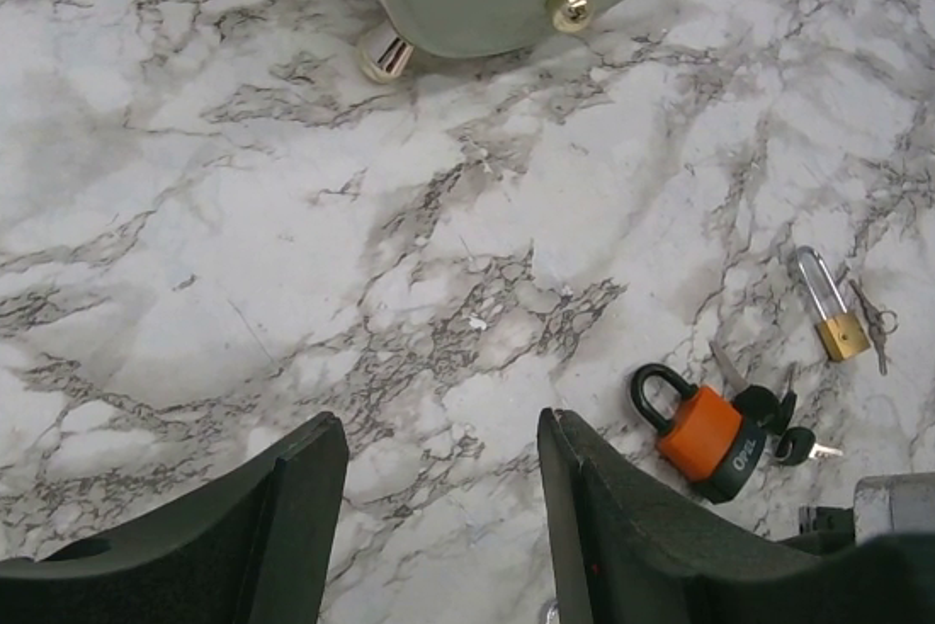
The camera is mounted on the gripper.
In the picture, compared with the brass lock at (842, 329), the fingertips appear lower.
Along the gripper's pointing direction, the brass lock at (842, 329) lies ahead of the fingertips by 18 centimetres.
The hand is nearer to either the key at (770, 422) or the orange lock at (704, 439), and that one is the orange lock.
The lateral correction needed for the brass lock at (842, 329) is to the right.
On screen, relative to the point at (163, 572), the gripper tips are higher.
